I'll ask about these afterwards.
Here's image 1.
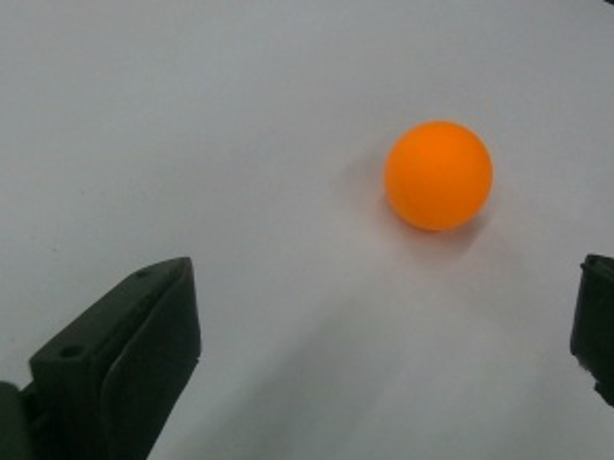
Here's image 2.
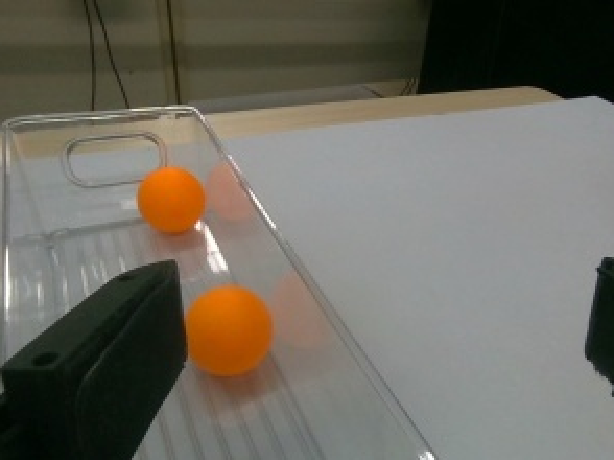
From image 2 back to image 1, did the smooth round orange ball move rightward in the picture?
yes
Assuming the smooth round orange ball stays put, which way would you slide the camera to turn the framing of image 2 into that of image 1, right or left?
left
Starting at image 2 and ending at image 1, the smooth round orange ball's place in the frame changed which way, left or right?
right
